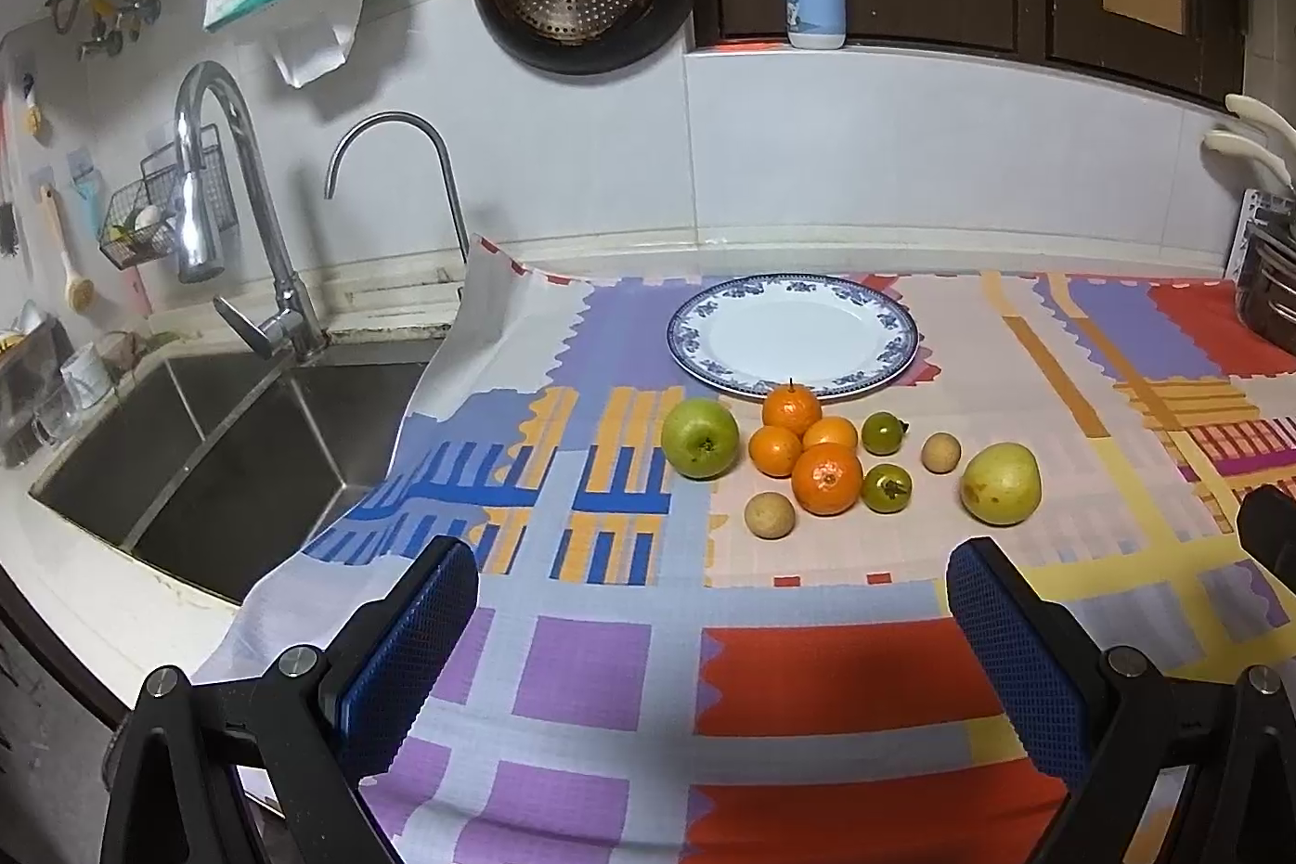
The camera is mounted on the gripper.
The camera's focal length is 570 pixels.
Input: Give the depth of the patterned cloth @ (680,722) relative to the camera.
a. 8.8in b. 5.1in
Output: a
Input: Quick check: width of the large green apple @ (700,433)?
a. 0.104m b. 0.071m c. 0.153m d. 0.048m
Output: d
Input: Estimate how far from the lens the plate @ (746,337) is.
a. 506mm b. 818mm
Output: a
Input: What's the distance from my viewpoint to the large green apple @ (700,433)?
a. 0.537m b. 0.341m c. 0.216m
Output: b
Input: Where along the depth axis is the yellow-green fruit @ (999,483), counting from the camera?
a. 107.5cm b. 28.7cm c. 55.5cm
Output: b
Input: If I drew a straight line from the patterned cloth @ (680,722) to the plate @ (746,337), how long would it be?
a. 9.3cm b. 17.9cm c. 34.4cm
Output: c
